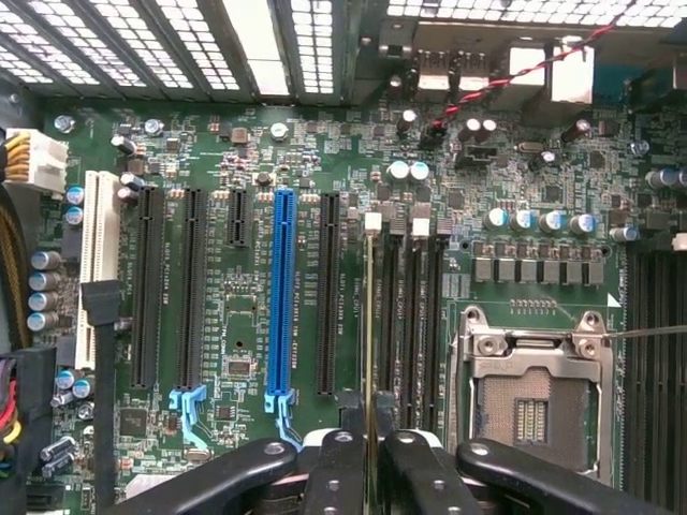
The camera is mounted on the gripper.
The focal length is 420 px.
From where the picture was taken, the spot at pixel column 528, row 437 is about 8in away.
The processor socket at column 531, row 397 sits 8in from the camera.
The spot at pixel column 87, row 118 has a depth from the camera of 8in.
By my estimate, the spot at pixel column 84, row 180 is 8in from the camera.
Between the motherboard at column 247, row 140 and the spot at pixel column 84, row 180, the distance is 3in.
